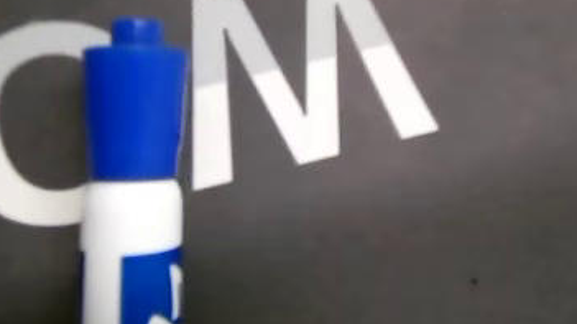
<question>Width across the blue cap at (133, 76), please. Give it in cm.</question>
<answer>about 1.6 cm</answer>
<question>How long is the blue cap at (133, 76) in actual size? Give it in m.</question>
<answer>about 0.028 m</answer>
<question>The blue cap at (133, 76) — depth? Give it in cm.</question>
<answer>about 9.5 cm</answer>
